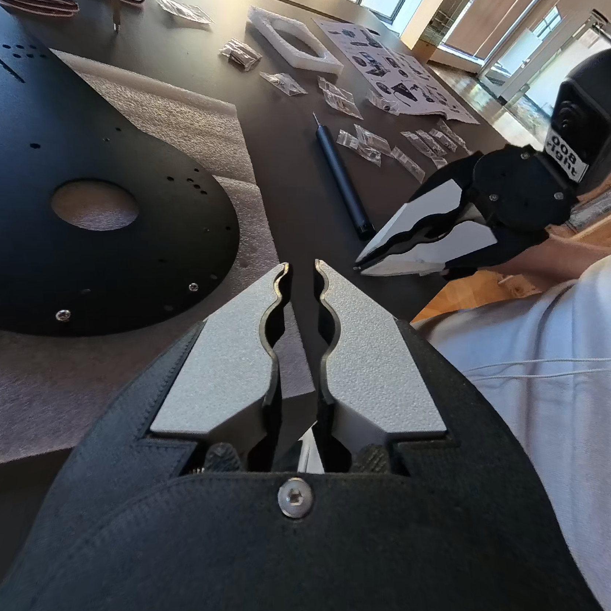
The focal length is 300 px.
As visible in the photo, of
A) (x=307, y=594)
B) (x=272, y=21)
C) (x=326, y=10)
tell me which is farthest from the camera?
(x=326, y=10)

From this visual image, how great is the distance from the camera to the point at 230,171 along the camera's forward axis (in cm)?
23.6

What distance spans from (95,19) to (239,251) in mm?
276

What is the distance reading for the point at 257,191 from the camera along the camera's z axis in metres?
0.24

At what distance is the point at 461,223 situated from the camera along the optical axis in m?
0.23

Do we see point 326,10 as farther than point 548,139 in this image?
Yes

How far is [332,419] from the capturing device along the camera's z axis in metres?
0.07

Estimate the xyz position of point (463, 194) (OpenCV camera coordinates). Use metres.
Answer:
(0.129, -0.092, 0.238)

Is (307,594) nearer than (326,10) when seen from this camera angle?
Yes

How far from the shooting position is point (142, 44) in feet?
0.89

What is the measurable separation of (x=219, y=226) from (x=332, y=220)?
4.55 inches

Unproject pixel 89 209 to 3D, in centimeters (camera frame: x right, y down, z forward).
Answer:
(-12.1, -5.4, 16.4)

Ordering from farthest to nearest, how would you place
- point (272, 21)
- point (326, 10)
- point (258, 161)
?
point (326, 10) → point (272, 21) → point (258, 161)

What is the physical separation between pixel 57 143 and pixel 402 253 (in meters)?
0.24

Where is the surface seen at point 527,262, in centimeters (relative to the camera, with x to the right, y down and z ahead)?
(21.6, -4.3, 28.7)

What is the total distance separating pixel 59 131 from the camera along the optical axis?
6.93 inches

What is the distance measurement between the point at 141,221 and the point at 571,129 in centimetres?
26.2

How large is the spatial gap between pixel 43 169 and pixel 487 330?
307 millimetres

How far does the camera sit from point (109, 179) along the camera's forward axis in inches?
6.87

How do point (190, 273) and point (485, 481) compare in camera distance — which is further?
point (190, 273)

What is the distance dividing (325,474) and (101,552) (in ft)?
0.12

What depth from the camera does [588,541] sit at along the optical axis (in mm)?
136

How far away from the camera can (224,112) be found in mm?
272
